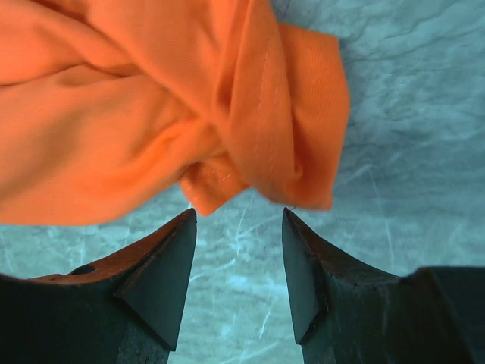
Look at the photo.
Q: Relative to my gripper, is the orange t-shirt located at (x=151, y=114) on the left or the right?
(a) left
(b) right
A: (a) left
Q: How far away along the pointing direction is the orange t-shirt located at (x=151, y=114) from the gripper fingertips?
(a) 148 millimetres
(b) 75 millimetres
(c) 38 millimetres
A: (c) 38 millimetres
